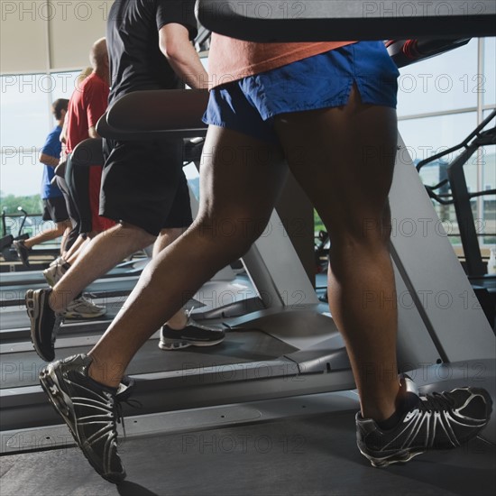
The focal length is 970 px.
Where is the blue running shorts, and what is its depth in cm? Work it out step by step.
Position in the image: (304, 88)
Endpoints: (203, 117), (394, 65)
Apparent span = sqrt((394 - 203)^2 + (117 - 65)^2) = 198 px
True span ≈ 40.1 cm
Depth = focal length * true span / apparent span = 970 * 40.1 / 198 = 196.4 cm
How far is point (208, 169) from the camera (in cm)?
215.8
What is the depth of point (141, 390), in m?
2.97
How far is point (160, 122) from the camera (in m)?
2.48
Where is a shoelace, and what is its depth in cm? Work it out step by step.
Position in the image: (120, 410)
Endpoints: (124, 439), (126, 398)
Apparent span = sqrt((126 - 124)^2 + (439 - 398)^2) = 41 px
True span ≈ 9.7 cm
Depth = focal length * true span / apparent span = 970 * 9.7 / 41 = 229.5 cm
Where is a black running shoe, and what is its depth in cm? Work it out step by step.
Position in the image: (86, 412)
Endpoints: (60, 361), (120, 481)
Apparent span = sqrt((120 - 60)^2 + (481 - 361)^2) = 134 px
True span ≈ 30.1 cm
Depth = focal length * true span / apparent span = 970 * 30.1 / 134 = 217.9 cm
